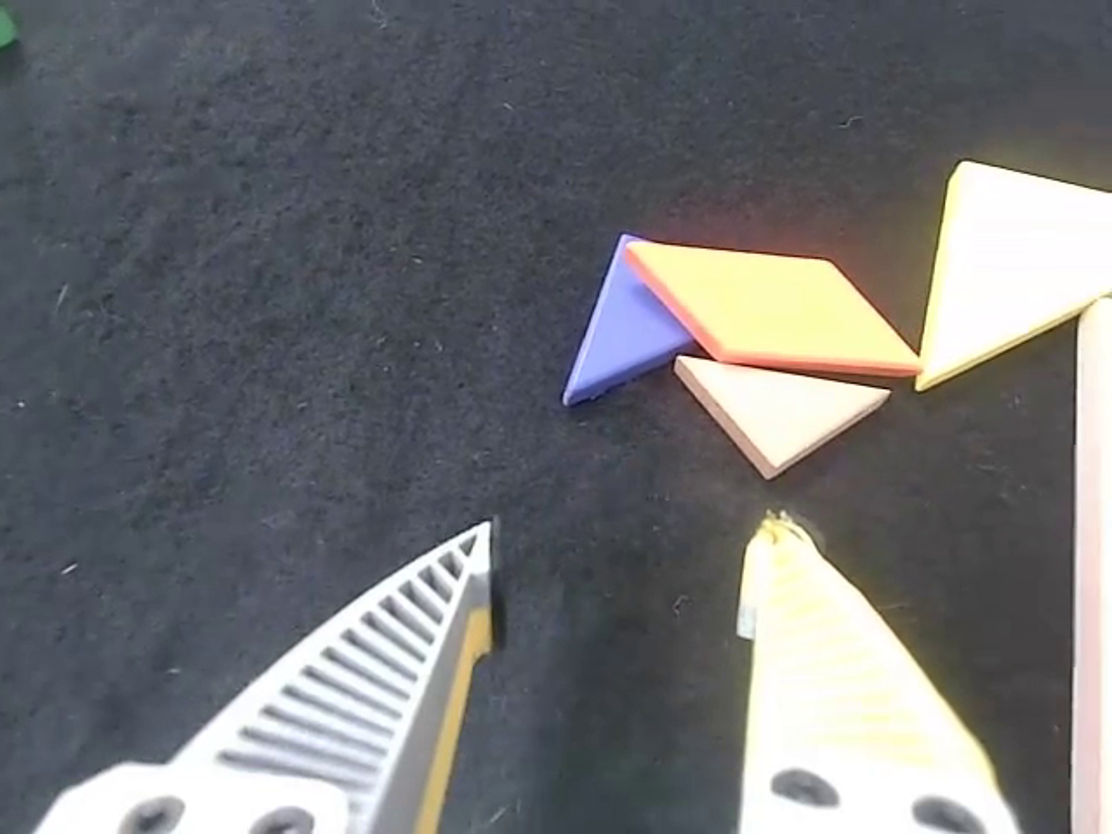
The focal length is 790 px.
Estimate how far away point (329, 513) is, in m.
0.178
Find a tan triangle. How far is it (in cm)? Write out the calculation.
Position in the image: (779, 410)
Opposite edges: (765, 478), (783, 372)
Size in pixels = √((783 − 765)² + (478 − 372)²) = 108 px
Actual size ≈ 2.5 cm
Distance from the camera = focal length × actual size / size in pixels = 790 × 2.5 / 108 = 18.3 cm
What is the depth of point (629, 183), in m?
0.217
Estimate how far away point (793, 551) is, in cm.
12.2
